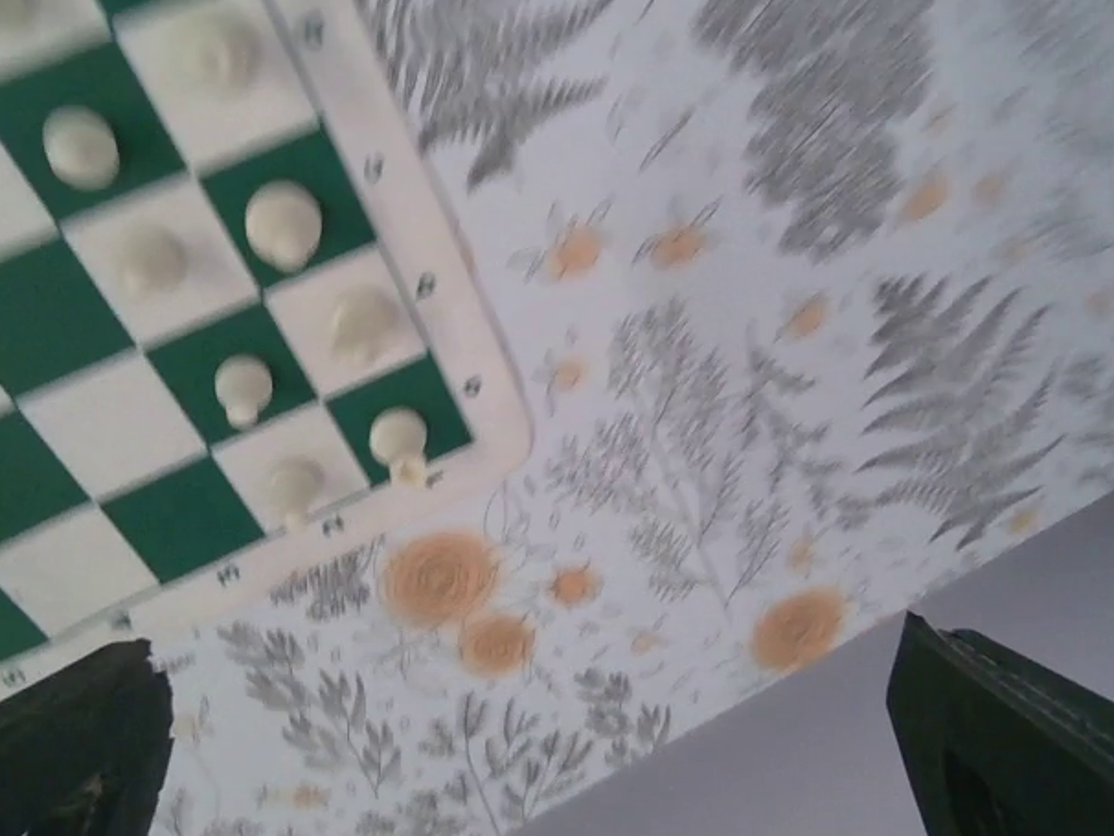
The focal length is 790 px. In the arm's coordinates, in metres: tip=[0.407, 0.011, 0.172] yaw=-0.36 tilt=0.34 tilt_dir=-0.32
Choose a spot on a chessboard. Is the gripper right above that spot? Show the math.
Chessboard: at (41, 315)
Where the gripper would land: (369, 305)
Error right in the image ≈ -0.087 m
Error up in the image ≈ 0.007 m
Image right, in the arm's axes = (cos(yaw), sin(yaw)) = (cos(-0.36), sin(-0.36)) = (0.936, -0.352)
Image up, in the arm's axes = (-sin(yaw), cos(yaw)) = (0.352, 0.936)
Move = error right × image right + error up × image up = -0.087 × (0.936, -0.352) + 0.007 × (0.352, 0.936) = (-0.079, 0.037) m
New position = tip + move = (0.407, 0.011) + (-0.079, 0.037) = (0.328, 0.048) m
Distance to move = √((-0.079)² + 0.037²) = 0.087 m
Lined up (within 0.02 m)? 0.087 ≥ 0.02, so no
